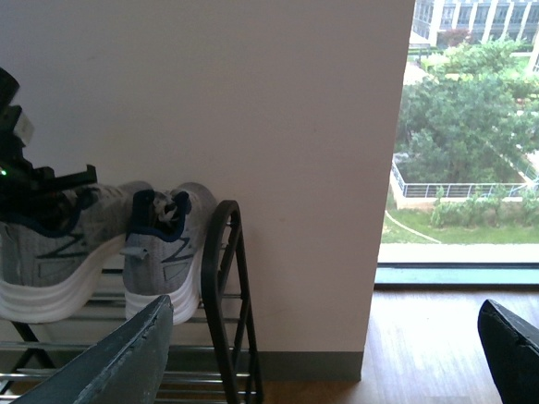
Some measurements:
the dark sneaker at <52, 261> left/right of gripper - left
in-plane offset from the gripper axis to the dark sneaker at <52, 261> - left: 9.4 in / down: 5.2 in
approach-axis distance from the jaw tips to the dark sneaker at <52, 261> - 8.1 in
